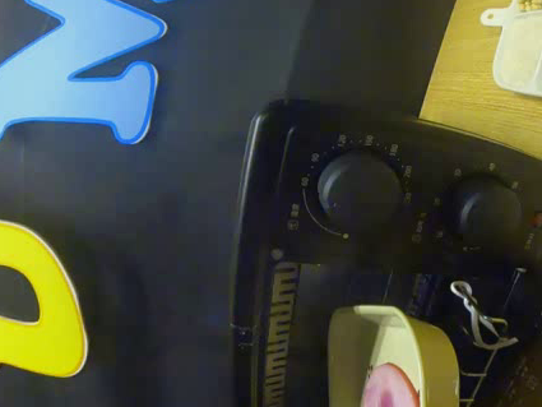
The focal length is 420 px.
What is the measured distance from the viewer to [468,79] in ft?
1.196

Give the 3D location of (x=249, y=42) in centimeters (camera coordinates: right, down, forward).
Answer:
(-4.2, -21.3, 45.4)

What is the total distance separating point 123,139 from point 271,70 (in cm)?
20.0

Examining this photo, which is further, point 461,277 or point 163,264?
point 163,264

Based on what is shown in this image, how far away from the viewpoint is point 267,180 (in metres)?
0.171

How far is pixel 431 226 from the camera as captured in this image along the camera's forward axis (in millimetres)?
179

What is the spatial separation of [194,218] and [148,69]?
0.220 m

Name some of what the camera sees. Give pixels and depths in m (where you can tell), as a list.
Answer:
- wire rack (476, 379)
- cream plate (370, 354)
- black electric oven (395, 225): 0.178 m

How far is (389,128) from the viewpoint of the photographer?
16.6 cm

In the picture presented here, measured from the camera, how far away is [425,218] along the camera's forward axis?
17.8 cm

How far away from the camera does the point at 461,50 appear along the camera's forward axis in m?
0.391

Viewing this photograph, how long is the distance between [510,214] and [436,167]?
0.046 meters

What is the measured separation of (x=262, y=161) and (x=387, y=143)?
0.053 metres

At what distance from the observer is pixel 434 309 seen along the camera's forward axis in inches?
8.15

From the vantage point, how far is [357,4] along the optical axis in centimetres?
43.3

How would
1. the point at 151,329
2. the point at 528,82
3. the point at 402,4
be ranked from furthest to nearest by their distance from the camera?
1. the point at 151,329
2. the point at 402,4
3. the point at 528,82

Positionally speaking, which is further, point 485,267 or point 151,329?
point 151,329

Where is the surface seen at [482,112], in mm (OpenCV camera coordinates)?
(182, -101, 327)
